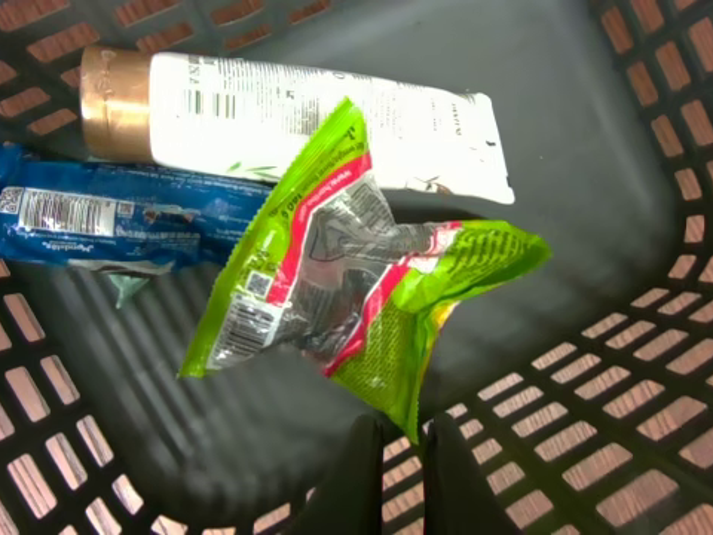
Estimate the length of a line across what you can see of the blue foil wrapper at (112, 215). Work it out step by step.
Real size: about 4.7 cm
Edges: (104, 267), (120, 166)
Size in the image = sqrt((120 - 104)^2 + (267 - 166)^2) = 102 px
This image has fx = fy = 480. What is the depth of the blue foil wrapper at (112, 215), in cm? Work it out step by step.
Distance = focal length * real size / size in the image = 480 * 4.7 / 102 = 22.1 cm
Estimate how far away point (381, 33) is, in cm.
28.0
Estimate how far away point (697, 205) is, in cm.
29.0
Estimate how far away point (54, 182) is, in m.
0.21
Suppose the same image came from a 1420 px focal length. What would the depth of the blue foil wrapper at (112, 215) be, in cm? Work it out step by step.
Distance = focal length * real size / size in the image = 1420 * 4.7 / 102 = 65.4 cm
